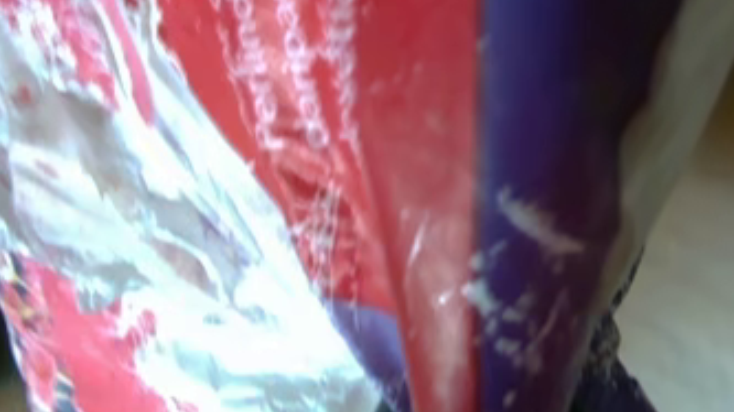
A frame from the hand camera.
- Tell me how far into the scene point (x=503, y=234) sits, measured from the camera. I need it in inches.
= 2.4
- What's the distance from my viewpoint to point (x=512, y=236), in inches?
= 2.4
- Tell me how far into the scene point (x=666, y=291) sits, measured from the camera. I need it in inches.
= 7.7
